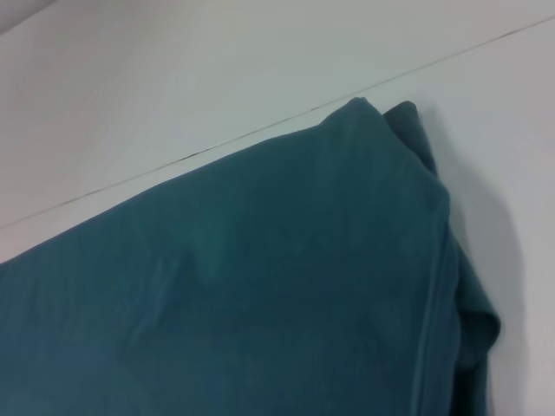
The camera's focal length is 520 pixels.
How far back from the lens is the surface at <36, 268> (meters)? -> 0.420
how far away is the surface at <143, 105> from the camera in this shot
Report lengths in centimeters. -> 53.5
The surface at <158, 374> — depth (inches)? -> 11.2
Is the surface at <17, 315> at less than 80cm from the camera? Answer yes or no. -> yes
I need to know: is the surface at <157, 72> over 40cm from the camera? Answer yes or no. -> yes
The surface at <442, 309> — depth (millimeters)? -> 228
